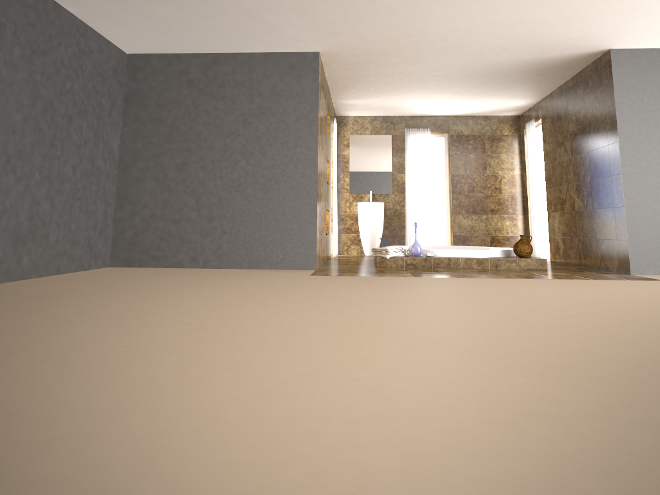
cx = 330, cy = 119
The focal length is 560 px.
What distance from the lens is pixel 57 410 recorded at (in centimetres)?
138

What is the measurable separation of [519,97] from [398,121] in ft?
7.57

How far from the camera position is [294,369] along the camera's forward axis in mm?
1804

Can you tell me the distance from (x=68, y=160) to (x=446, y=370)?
464 cm

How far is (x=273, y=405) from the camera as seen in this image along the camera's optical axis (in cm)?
144

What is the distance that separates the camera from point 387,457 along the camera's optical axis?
3.66 feet

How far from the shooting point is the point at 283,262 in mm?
6142

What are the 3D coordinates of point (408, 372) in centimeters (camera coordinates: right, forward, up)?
(25, 178, -81)

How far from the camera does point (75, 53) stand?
5523mm

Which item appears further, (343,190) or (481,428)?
(343,190)

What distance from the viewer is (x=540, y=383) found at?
1673 millimetres

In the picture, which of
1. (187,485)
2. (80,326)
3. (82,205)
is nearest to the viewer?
(187,485)

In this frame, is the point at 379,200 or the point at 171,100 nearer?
the point at 171,100

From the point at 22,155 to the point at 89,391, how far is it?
12.1ft

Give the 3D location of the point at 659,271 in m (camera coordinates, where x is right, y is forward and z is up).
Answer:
(3.48, 5.88, -1.60)

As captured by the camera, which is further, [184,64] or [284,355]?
[184,64]

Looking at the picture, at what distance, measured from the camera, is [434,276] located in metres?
5.46

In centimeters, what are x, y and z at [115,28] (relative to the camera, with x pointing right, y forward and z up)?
(-226, 589, 96)

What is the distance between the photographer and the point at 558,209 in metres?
8.10

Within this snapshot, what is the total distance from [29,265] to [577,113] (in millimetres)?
6526

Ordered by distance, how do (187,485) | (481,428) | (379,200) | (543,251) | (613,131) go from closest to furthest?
1. (187,485)
2. (481,428)
3. (613,131)
4. (543,251)
5. (379,200)

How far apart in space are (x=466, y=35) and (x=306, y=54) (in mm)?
1858

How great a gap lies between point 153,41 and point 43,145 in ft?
5.92
